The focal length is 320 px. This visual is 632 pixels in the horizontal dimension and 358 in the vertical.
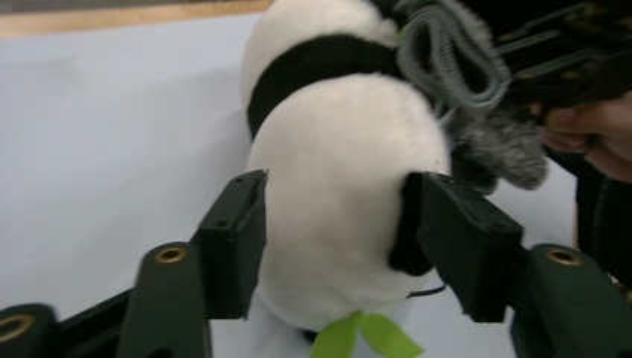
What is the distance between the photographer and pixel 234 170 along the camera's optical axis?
0.25 meters

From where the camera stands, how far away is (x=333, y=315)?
15.5cm

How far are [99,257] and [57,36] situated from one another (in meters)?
0.21

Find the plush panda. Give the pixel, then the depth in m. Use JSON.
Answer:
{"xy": [343, 194], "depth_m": 0.136}

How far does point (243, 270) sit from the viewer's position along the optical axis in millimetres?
76

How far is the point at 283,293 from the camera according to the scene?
0.489 feet

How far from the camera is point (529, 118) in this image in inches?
8.20

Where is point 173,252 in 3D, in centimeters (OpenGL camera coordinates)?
(-3.1, -1.6, -7.0)

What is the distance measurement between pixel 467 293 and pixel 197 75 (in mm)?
305

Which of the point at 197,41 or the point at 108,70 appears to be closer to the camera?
the point at 108,70

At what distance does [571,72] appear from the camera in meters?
0.19

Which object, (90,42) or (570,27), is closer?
(570,27)

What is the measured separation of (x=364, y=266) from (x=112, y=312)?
102 millimetres

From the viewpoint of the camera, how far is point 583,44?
200mm

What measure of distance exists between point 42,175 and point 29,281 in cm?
6.8

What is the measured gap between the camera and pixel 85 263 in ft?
0.57

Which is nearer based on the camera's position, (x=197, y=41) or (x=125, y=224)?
(x=125, y=224)

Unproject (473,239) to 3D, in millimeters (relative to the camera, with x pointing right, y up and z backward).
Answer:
(36, -14, -75)
